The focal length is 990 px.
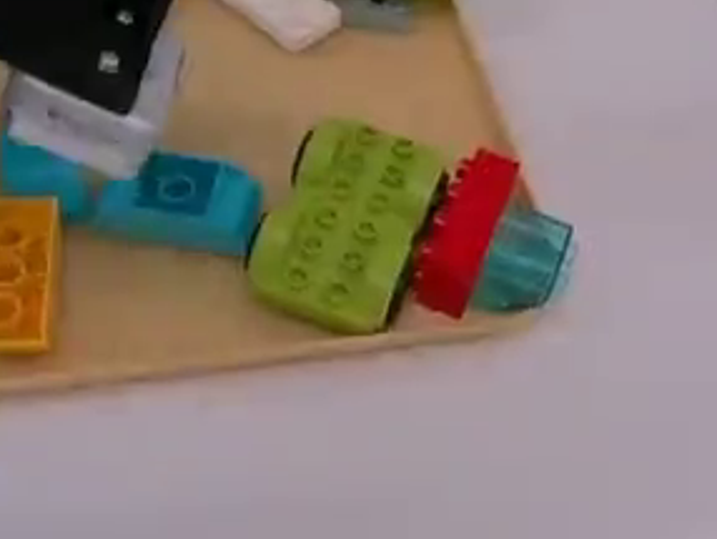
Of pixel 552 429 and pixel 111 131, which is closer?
pixel 111 131

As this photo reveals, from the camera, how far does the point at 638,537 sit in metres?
0.352

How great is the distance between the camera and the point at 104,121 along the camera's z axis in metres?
0.284

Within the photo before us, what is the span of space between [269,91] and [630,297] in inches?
7.41

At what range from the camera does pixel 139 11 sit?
0.909 ft

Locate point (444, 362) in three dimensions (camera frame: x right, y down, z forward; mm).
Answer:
(34, 36, 386)

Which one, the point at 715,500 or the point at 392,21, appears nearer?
the point at 715,500

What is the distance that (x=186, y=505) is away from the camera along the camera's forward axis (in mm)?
343

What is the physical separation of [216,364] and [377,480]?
73 mm

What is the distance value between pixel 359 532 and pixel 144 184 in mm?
158

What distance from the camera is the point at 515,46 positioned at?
503 millimetres

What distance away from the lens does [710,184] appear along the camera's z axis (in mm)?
460

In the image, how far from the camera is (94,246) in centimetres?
39.7

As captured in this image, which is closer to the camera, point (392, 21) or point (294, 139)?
point (294, 139)

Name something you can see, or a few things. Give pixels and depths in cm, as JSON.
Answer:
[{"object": "orange brick", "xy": [3, 277], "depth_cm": 36.6}]

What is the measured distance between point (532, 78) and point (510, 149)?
63 mm

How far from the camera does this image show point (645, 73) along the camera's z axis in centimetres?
50.1

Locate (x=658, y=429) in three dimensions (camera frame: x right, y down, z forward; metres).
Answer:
(0.117, 0.062, 0.378)
